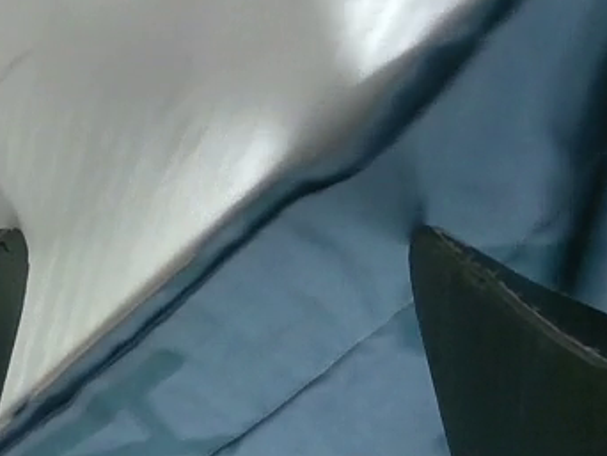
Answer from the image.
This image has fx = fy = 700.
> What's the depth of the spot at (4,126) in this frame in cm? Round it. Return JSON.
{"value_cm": 13}
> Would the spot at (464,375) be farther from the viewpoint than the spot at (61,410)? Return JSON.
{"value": false}
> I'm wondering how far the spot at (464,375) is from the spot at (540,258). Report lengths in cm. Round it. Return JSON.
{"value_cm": 7}
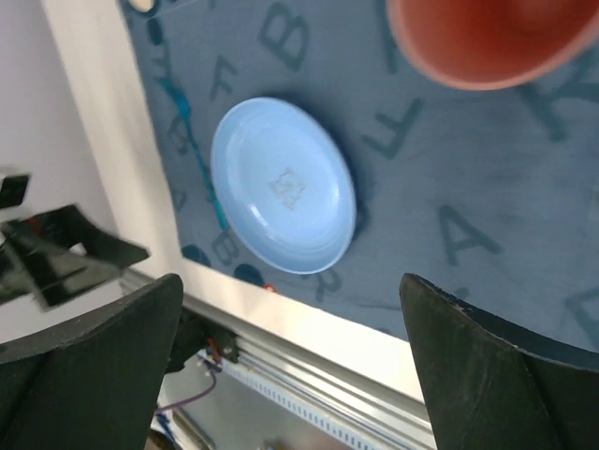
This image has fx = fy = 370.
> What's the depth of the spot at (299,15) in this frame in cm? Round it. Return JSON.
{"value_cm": 33}
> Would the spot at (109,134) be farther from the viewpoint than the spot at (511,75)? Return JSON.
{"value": true}
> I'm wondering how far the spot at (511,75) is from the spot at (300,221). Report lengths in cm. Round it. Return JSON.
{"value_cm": 29}
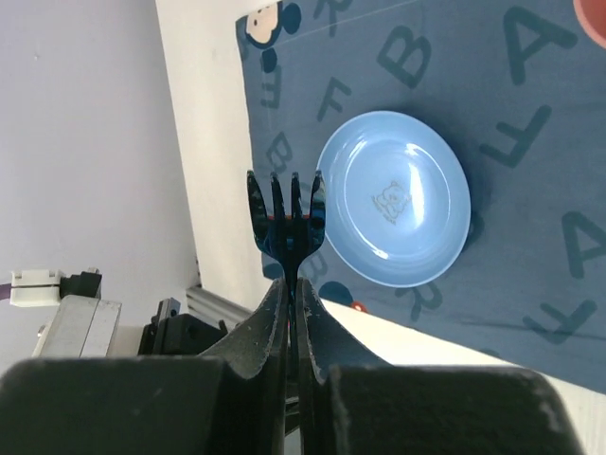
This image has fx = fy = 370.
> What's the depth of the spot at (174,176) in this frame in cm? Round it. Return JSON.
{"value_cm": 83}
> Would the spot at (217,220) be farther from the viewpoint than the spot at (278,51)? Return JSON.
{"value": true}
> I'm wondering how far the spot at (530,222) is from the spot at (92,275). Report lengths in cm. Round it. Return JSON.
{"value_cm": 35}
